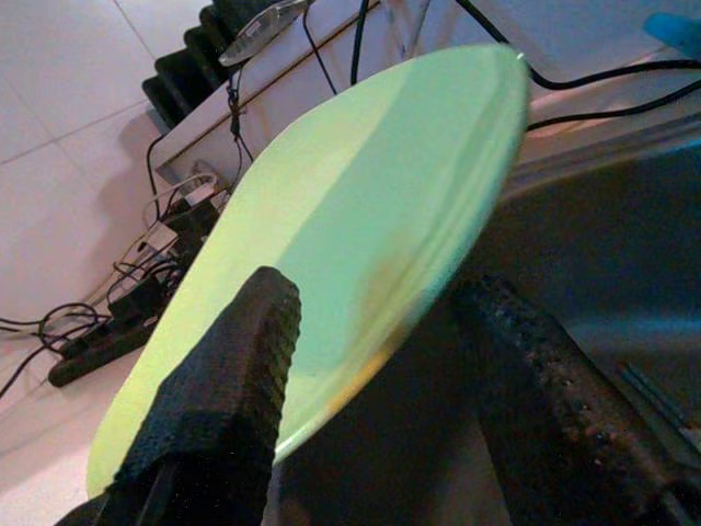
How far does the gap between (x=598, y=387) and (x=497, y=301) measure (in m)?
0.03

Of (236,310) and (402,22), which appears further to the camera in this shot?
(402,22)

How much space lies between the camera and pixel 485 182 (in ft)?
0.35

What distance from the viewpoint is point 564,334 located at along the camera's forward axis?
74mm

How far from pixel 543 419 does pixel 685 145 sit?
33.1cm

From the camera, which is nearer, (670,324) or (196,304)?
(196,304)

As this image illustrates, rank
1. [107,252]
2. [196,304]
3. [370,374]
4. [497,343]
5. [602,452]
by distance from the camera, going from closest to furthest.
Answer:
[602,452], [497,343], [370,374], [196,304], [107,252]

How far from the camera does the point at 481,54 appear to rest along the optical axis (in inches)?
6.10

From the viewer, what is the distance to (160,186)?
0.92 meters

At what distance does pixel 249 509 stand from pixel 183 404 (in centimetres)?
1.8

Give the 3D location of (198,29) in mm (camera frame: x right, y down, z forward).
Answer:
(-253, -379, 723)

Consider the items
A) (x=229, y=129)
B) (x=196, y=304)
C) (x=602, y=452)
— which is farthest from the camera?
(x=229, y=129)

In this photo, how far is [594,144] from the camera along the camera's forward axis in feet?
1.19

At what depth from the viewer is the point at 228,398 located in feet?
0.20

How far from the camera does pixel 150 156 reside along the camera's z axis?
35.85 inches

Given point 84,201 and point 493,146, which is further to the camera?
point 84,201

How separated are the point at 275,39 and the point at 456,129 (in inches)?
18.21

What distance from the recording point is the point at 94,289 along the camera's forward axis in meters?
0.82

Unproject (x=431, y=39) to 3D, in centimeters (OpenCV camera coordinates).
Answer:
(8.1, -21.9, 43.8)

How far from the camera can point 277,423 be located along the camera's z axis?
0.233ft

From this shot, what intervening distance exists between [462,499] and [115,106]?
0.92m

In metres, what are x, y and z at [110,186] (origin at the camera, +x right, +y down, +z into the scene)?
(-0.476, -0.138, 0.859)

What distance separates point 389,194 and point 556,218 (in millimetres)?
254
